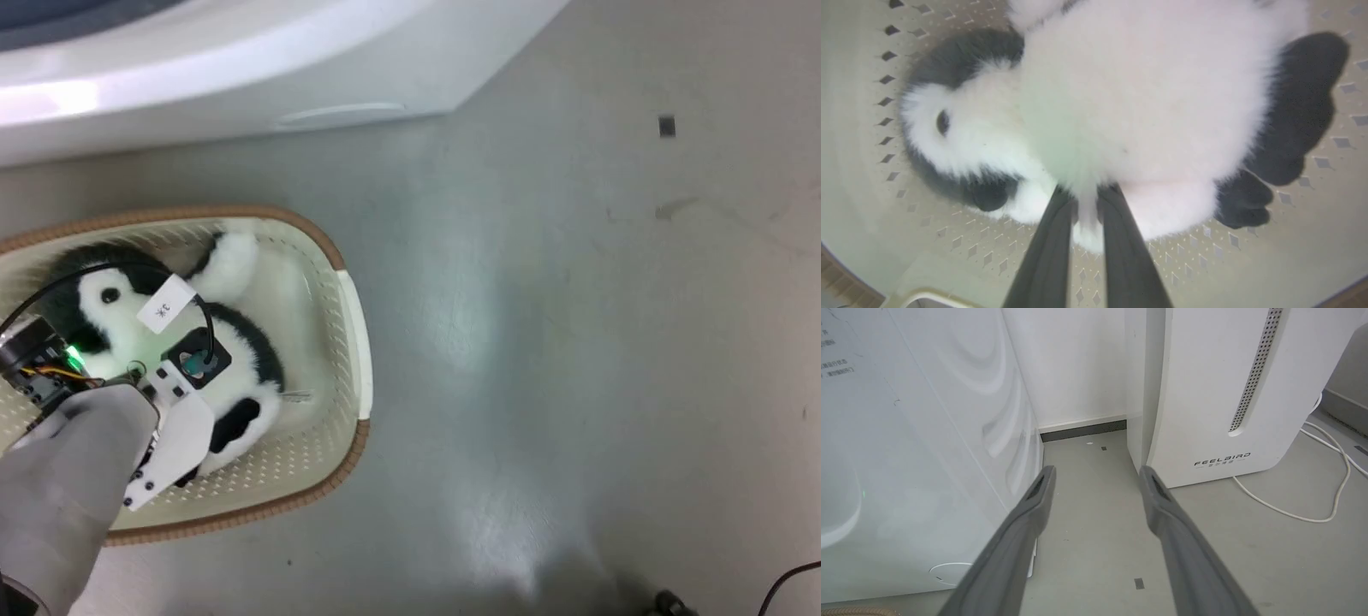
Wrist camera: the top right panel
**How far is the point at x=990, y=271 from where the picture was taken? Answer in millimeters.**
152 millimeters.

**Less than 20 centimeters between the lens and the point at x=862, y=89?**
Yes.

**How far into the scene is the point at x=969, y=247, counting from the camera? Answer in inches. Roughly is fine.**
6 inches.

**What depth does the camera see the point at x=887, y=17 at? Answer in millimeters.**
91 millimeters.

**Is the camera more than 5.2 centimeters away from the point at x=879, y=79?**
Yes.

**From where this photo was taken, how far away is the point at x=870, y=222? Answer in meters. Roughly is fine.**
0.12 meters.

